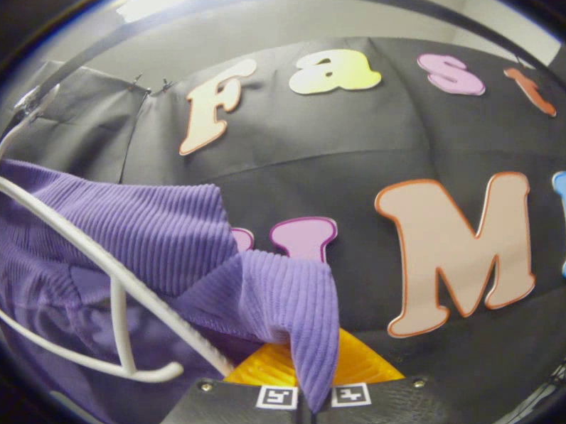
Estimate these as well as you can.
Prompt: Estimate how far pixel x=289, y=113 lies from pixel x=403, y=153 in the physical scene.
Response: Around 10.3 inches, point to point.

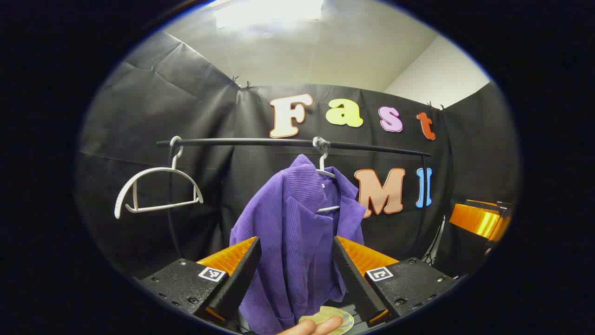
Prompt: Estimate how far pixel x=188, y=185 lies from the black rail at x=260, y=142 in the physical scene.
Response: Around 16.8 inches, point to point.

